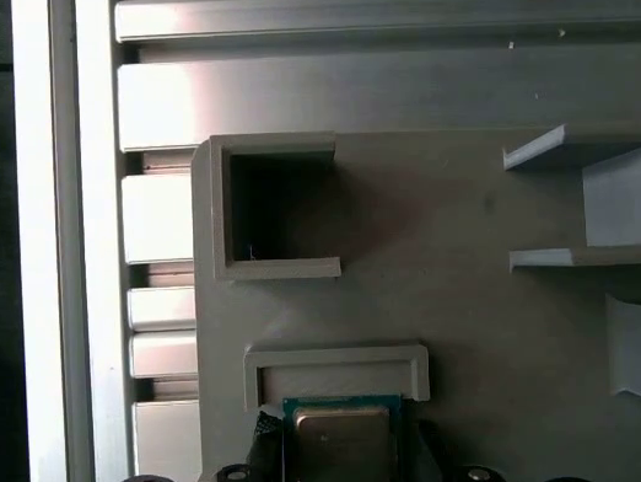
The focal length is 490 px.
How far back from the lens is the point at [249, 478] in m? 0.109
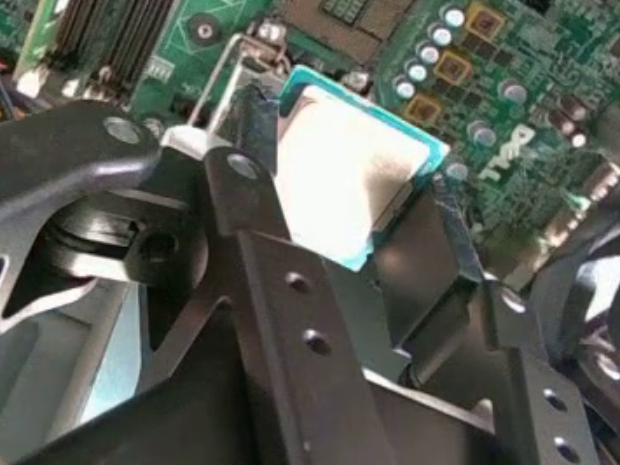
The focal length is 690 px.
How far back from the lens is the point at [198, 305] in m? 0.096
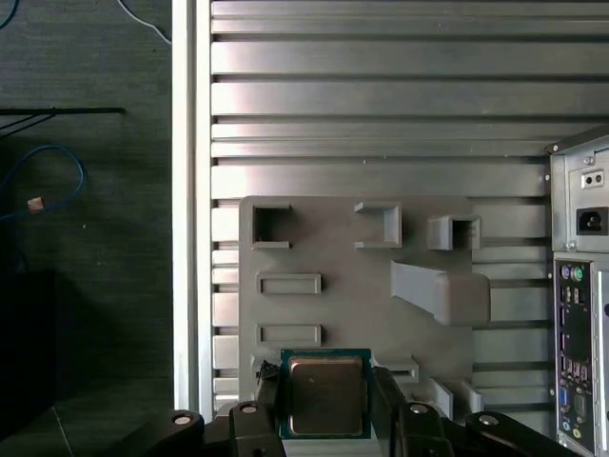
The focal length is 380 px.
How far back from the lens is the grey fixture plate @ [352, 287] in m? 0.350
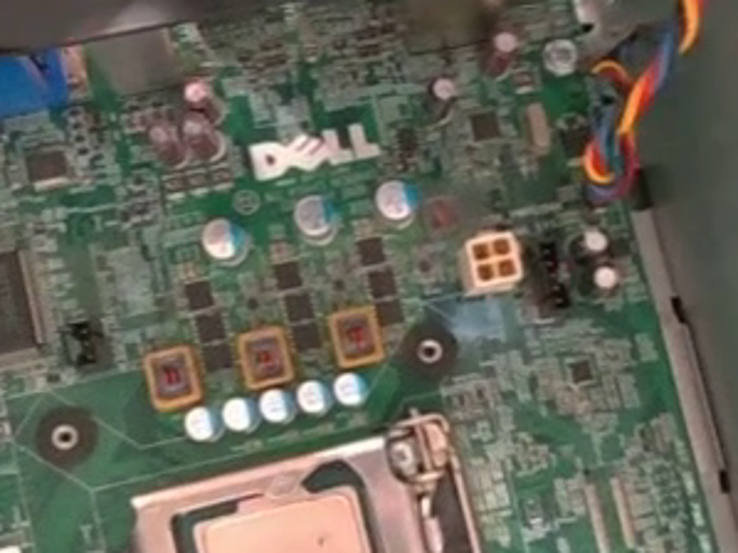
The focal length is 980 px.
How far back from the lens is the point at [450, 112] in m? 0.213
